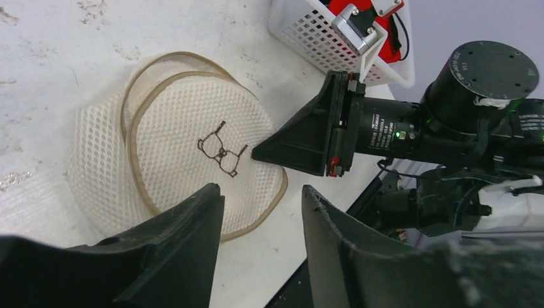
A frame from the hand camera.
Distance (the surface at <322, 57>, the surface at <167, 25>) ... 230 mm.
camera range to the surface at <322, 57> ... 433 mm.
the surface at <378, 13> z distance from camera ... 234 mm.
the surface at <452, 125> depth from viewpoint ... 223 mm.
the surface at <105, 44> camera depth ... 267 mm.
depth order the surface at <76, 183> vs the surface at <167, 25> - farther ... The surface at <167, 25>.
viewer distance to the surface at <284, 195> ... 359 mm.
